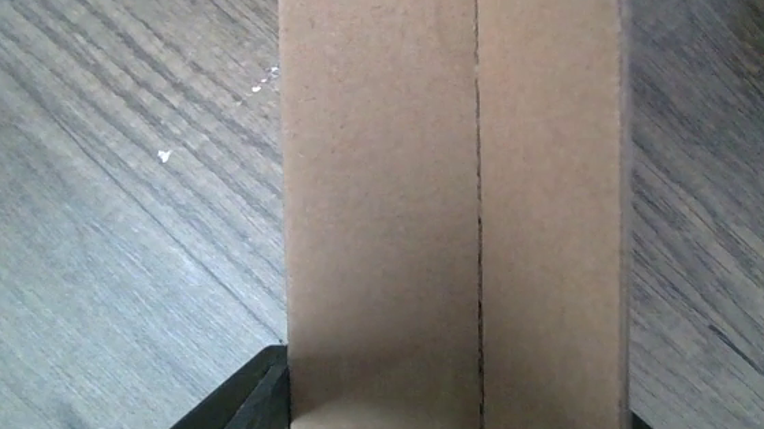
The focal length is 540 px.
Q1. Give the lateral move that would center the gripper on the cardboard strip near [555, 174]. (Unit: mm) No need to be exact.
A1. right 19

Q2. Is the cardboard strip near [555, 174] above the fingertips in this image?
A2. yes

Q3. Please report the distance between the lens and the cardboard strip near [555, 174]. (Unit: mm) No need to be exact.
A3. 71

